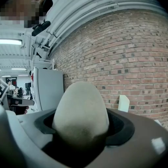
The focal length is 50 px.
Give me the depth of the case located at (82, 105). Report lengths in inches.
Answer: 2.5 in.
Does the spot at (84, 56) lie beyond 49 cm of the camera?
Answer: Yes.
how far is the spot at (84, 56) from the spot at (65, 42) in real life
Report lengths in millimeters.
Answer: 874 mm.
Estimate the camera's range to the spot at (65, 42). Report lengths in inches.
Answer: 41.5 in.
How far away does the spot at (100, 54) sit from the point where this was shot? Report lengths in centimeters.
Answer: 60.4 cm.
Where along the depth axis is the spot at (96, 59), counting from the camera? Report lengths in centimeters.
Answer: 64.3 cm.
